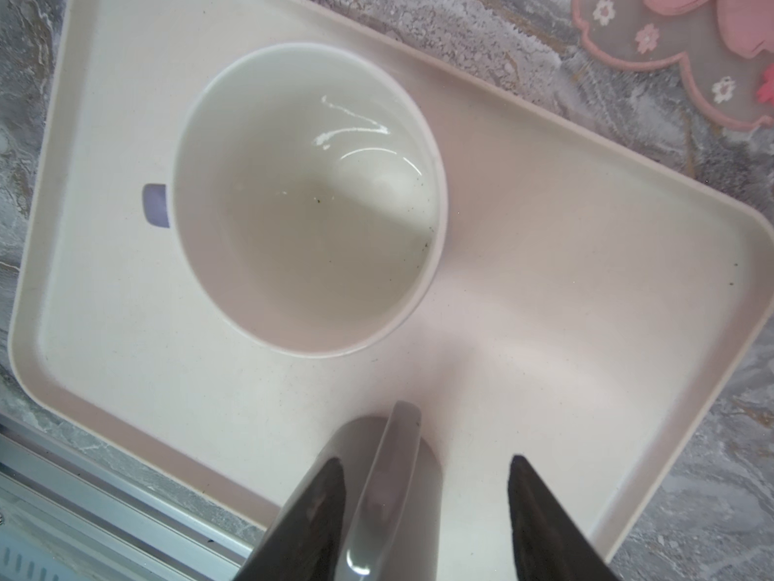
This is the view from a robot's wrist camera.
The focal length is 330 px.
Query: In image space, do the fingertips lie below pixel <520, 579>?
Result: no
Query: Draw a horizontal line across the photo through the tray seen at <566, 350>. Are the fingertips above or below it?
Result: below
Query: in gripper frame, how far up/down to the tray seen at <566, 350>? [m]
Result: down 0.023 m
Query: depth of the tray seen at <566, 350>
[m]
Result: approx. 0.180 m
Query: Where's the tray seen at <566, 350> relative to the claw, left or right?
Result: right
